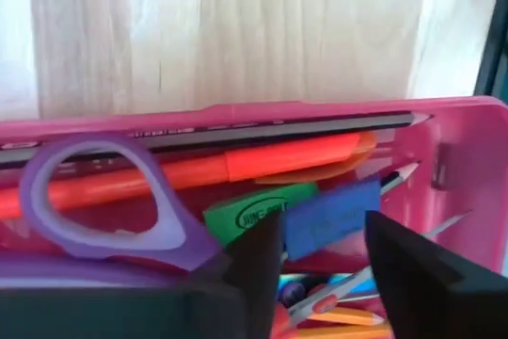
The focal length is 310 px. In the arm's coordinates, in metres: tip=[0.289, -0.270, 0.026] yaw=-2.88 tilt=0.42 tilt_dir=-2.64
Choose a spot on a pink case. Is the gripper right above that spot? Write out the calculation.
Pink case: pixel (465, 141)
Spot straight below the gripper: (315, 217)
Gap right in the image ~ 0.081 m
Gap up in the image ~ 0.023 m
Image right, in the arm's axes = (cos(yaw), sin(yaw)) = (cos(-2.88), sin(-2.88)) = (-0.966, -0.259)
Image up, in the arm's axes = (-sin(yaw), cos(yaw)) = (0.259, -0.966)
Move = gap right * image right + gap up * image up = 0.081 * (-0.966, -0.259) + 0.023 * (0.259, -0.966) = (-0.072, -0.043) m
Target = tip + move = (0.289, -0.270) + (-0.072, -0.043) = (0.217, -0.313) m
Distance to move = sqrt((-0.072)**2 + (-0.043)**2) = 0.084 m
Lined up (within 0.02 m)? 0.084 >= 0.02, so no
